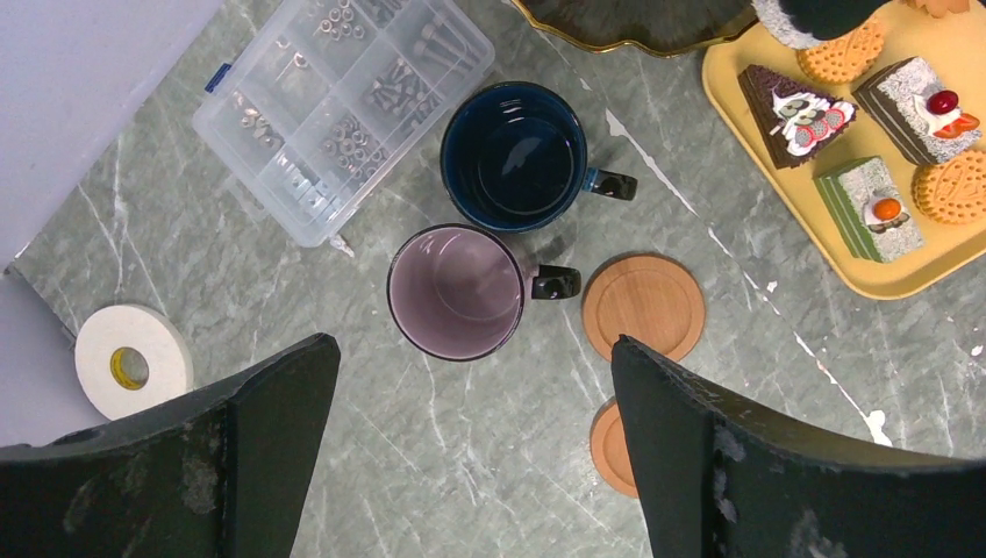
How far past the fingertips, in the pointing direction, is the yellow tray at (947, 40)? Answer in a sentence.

The fingertips would draw even with the yellow tray after a forward move of 24.4 cm.

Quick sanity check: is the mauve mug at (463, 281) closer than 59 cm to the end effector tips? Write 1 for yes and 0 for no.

1

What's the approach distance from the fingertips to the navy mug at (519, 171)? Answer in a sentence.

Projected onto the approach axis, the distance from the fingertips to the navy mug at (519, 171) comes to 22.6 cm.

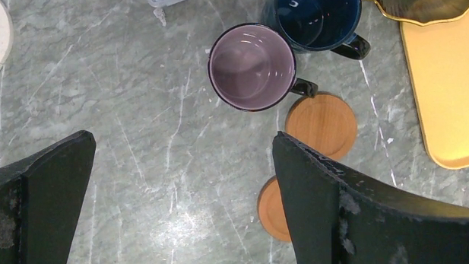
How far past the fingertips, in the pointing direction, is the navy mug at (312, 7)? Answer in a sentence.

The fingertips would draw even with the navy mug at (312, 7) after a forward move of 26.0 cm.

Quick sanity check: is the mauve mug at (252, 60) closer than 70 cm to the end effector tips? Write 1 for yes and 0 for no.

1

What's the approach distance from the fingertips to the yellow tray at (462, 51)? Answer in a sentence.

Projected onto the approach axis, the distance from the fingertips to the yellow tray comes to 23.0 cm.

